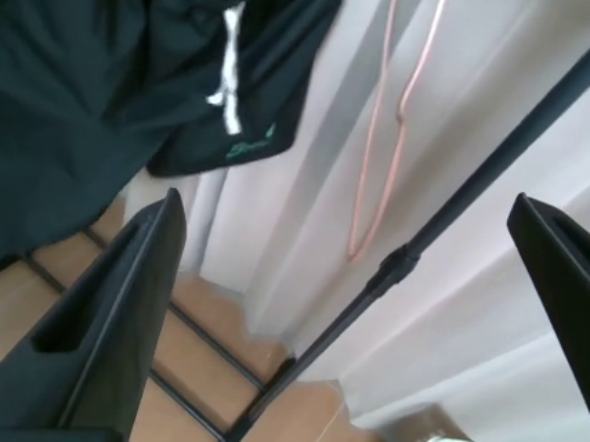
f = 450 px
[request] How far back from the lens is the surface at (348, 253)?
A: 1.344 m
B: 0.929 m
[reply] B
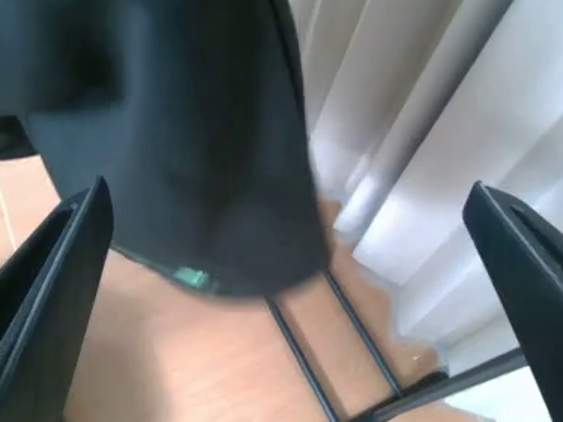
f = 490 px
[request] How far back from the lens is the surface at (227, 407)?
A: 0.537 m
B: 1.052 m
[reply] B
